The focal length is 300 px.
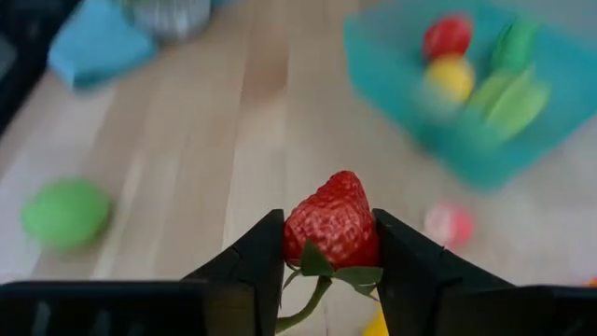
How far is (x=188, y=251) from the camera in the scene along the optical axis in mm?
220

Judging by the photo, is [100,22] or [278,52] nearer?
[278,52]

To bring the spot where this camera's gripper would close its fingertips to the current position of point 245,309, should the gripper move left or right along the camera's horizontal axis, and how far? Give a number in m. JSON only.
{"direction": "left", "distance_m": 0.020}

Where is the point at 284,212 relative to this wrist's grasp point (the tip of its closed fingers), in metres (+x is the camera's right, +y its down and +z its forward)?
(-0.023, 0.013, 0.124)

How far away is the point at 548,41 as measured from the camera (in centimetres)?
32.3

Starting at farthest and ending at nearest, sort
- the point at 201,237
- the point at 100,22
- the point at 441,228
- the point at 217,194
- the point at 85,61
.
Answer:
the point at 100,22, the point at 85,61, the point at 217,194, the point at 201,237, the point at 441,228

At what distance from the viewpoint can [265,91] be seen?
311 mm

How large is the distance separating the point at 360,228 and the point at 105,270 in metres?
0.211

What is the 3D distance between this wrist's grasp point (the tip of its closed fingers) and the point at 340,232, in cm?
2.4

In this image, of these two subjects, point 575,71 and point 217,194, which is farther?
point 575,71

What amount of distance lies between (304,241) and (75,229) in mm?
206

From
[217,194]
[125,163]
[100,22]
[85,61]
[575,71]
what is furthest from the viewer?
[100,22]

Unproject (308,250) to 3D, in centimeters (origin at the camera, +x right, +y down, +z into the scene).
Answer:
(0.2, 2.2, 8.3)

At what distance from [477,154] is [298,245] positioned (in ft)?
0.575

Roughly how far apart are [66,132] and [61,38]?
14.4cm

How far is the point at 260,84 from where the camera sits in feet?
1.039

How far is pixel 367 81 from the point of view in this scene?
0.270 metres

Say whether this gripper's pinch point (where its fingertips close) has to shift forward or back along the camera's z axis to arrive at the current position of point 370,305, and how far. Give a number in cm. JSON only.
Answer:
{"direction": "forward", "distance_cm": 8.2}

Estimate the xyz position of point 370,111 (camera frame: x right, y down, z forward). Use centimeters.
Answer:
(6.6, -5.6, 28.5)

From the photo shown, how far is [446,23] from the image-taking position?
28.7 centimetres

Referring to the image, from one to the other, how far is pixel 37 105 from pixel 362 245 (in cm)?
39.2

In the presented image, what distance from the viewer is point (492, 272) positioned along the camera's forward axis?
0.199 meters

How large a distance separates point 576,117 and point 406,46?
16.9cm

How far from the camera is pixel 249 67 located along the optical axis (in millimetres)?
333

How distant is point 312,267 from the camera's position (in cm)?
8.4

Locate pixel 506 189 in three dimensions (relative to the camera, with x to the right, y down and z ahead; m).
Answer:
(0.160, 0.015, 0.232)

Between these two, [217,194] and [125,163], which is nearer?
[217,194]
